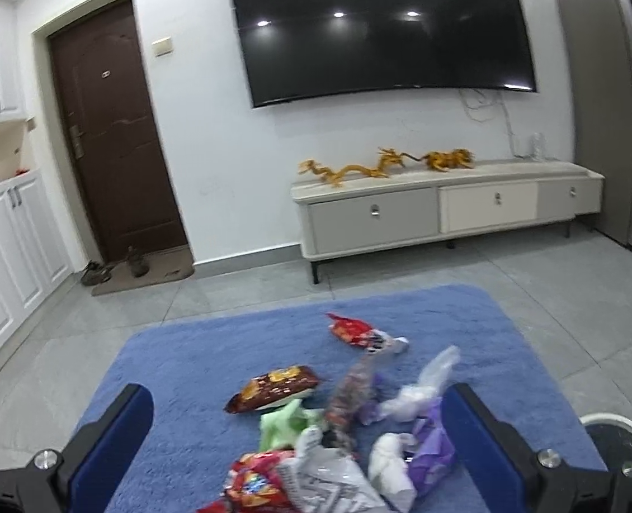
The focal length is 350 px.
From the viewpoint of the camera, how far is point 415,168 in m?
1.591

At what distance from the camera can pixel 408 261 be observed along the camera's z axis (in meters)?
1.634

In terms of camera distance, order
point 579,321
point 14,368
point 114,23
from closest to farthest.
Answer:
point 579,321
point 14,368
point 114,23

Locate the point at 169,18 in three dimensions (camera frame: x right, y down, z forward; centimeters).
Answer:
(-67.5, -117.1, 125.2)

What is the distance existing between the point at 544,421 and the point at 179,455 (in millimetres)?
372

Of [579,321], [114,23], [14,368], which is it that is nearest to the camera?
[579,321]

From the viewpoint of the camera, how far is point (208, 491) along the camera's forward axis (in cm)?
24.9

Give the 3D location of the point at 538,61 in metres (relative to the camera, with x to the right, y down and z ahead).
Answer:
(1.316, -1.177, 1.471)

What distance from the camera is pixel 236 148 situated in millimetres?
1560

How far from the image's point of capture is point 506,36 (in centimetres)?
134.4

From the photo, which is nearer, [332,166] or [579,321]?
[579,321]

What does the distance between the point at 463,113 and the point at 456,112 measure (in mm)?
49

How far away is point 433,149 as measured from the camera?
164.5cm

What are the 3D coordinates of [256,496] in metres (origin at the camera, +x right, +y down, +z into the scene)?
(-0.037, 0.154, 0.180)

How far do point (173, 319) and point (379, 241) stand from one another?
3.265 ft

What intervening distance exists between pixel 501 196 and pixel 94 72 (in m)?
2.581

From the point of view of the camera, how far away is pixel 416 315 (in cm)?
45.2

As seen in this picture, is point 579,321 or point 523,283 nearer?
point 579,321

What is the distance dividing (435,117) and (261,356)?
158.5cm

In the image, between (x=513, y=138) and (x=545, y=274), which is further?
(x=513, y=138)

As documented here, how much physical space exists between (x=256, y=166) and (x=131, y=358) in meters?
1.293

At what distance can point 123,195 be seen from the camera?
2.106m

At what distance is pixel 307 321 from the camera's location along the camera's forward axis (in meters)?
0.482
